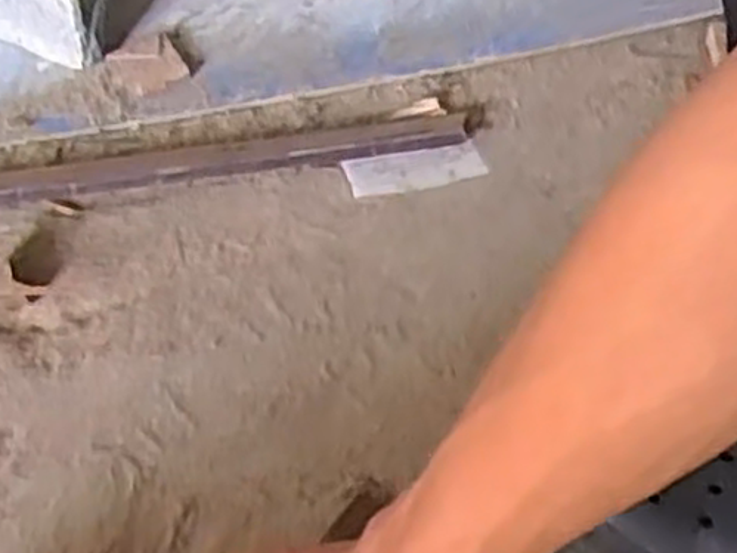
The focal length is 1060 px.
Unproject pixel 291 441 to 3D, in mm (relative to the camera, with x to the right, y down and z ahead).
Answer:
(-41, 88, 591)

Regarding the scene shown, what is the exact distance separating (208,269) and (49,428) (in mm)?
128

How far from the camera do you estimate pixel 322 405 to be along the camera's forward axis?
1.977 feet

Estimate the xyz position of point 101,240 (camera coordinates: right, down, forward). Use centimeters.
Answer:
(-16.6, -2.3, 67.0)

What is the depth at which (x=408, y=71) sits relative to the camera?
74.2 centimetres

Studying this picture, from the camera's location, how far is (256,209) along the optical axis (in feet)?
2.24

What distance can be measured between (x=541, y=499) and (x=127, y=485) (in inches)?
12.12

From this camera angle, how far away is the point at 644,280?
0.27 meters

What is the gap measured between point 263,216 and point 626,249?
426 millimetres

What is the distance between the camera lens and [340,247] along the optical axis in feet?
2.17

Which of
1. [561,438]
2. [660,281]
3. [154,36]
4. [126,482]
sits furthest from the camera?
[154,36]

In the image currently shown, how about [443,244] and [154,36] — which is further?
[154,36]

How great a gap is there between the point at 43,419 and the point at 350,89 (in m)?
0.30

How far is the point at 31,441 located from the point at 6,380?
45 mm

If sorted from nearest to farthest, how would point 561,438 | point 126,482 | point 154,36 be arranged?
1. point 561,438
2. point 126,482
3. point 154,36

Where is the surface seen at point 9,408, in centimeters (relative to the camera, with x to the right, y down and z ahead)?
(-19.7, 7.2, 60.6)

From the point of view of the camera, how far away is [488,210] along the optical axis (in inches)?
26.80

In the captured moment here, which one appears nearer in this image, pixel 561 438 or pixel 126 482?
pixel 561 438

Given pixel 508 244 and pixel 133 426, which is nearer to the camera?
pixel 133 426

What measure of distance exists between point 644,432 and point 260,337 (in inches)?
14.03

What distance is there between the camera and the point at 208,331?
2.067 feet

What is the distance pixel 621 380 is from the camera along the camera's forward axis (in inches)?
11.48

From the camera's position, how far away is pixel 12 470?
58.4cm
